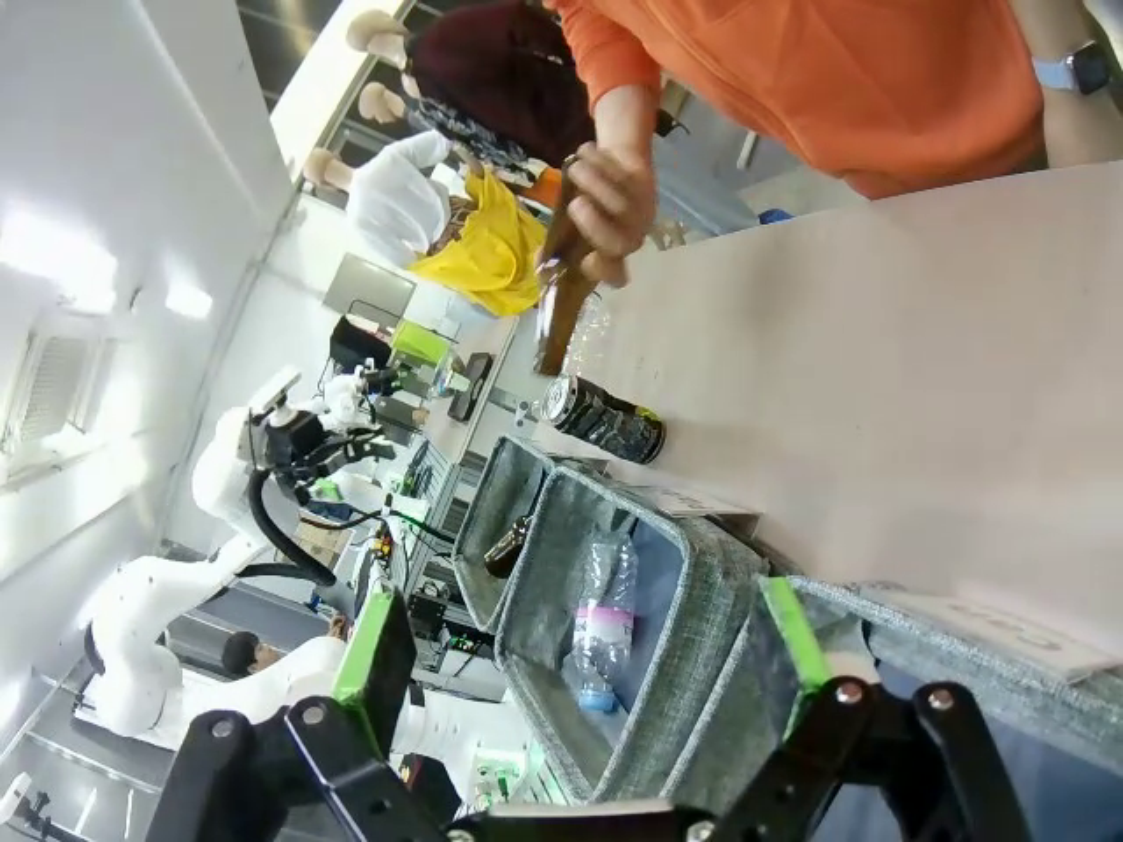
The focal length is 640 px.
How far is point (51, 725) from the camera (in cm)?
209.4
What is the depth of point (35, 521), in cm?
232.8
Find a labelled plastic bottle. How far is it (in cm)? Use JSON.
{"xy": [606, 613], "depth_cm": 56.7}
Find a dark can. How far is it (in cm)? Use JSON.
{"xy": [579, 407], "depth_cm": 63.7}
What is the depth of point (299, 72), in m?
4.48
